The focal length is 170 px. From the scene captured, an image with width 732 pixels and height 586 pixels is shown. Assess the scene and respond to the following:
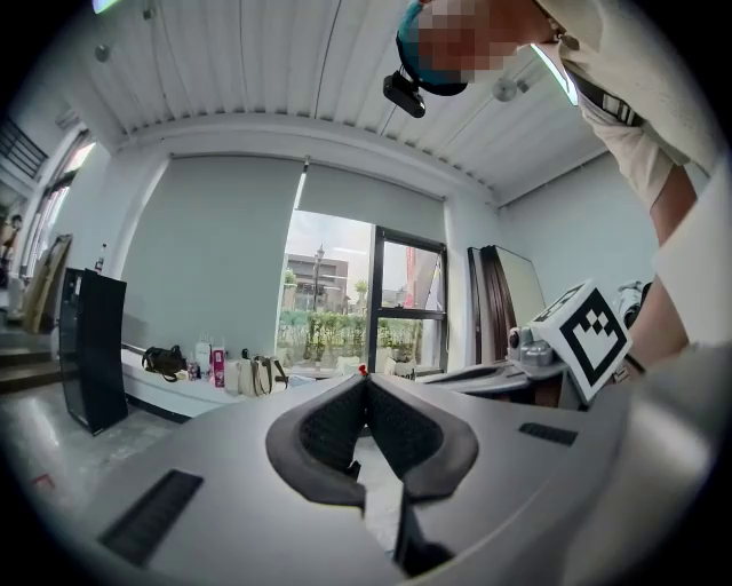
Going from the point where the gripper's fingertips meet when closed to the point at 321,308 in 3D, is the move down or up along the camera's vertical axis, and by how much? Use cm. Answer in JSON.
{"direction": "down", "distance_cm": 8.8}

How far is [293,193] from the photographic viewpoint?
1517 millimetres

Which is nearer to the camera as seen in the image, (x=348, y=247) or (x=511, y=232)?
(x=348, y=247)

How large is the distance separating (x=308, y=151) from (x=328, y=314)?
1.74 m

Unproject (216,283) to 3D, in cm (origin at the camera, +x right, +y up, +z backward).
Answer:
(-124.6, 7.9, -117.9)

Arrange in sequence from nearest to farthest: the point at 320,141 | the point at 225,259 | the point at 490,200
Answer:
the point at 225,259, the point at 320,141, the point at 490,200

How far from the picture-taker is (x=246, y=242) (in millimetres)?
1311

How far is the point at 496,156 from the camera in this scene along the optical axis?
1.59 meters

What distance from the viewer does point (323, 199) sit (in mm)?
1605

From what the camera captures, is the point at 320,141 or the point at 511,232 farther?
the point at 511,232

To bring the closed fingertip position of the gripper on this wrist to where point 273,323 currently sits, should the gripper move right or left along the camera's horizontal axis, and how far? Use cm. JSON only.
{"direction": "left", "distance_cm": 76.3}

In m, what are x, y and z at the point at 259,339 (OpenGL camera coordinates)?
(-0.865, -0.379, -1.245)

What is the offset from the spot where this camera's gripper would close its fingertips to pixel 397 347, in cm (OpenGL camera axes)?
(31.3, -50.3, -158.2)

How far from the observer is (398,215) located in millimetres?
1866

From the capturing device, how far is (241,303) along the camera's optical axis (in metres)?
1.24

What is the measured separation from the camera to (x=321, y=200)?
1598 mm

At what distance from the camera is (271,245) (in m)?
1.39

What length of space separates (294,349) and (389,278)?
1.14 m

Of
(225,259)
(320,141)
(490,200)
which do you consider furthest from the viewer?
(490,200)

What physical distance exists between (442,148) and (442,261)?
1.45 metres

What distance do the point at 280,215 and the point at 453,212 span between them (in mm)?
2065

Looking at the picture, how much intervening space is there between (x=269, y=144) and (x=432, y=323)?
8.813 feet

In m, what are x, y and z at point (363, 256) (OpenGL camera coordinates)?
(-0.027, 0.361, -1.715)

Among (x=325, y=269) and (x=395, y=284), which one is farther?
(x=395, y=284)

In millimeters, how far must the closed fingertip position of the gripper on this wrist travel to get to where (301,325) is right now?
1465

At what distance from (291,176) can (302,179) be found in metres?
0.12

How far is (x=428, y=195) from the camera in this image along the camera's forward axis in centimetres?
206.0
